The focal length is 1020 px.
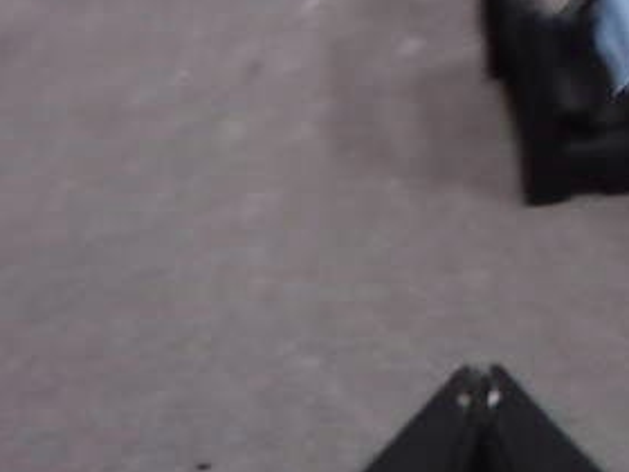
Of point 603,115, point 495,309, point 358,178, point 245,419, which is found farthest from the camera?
point 358,178

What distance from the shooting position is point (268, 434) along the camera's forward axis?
29.2 cm

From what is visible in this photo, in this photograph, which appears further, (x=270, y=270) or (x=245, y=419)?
(x=270, y=270)

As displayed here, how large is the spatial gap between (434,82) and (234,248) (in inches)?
5.48

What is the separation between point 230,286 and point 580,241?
0.12 meters

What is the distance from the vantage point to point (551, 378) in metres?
0.29

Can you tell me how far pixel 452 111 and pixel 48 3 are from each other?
0.879 ft

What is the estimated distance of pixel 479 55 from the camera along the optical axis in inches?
18.53

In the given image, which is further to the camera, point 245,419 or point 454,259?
point 454,259

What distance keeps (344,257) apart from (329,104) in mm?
114

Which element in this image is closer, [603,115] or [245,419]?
[245,419]

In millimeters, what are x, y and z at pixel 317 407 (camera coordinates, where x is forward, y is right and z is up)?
(297, 1, -49)

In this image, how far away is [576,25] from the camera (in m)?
0.42

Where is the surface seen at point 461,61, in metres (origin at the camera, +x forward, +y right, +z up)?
(0.468, 0.068, 0.081)

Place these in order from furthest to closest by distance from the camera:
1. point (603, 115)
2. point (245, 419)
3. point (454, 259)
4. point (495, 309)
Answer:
point (603, 115) > point (454, 259) > point (495, 309) > point (245, 419)

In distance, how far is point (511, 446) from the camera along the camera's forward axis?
104mm

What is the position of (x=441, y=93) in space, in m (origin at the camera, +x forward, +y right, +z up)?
(0.446, 0.055, 0.063)

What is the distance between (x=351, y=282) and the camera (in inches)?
13.50

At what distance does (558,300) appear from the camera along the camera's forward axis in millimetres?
319

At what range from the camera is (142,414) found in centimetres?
30.7

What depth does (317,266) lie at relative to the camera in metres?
0.35

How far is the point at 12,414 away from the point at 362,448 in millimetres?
105

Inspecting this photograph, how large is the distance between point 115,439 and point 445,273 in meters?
0.11
